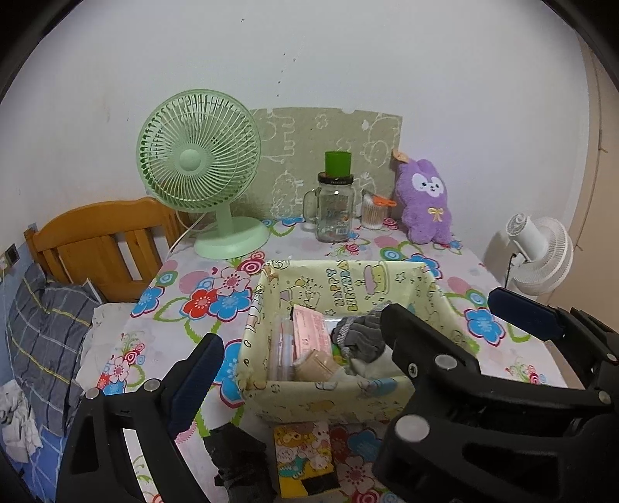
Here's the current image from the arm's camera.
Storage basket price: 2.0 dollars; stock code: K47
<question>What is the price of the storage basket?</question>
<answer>The storage basket costs 2.0 dollars.</answer>
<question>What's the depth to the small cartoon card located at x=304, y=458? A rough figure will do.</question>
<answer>It's about 0.16 m away.</answer>
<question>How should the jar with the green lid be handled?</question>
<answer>Grip it gently around the body and keep it upright, as it could break if dropped.</answer>
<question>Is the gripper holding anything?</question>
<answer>Nothing that can be seen</answer>
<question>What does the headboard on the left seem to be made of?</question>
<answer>It seems to be made of wood.</answer>
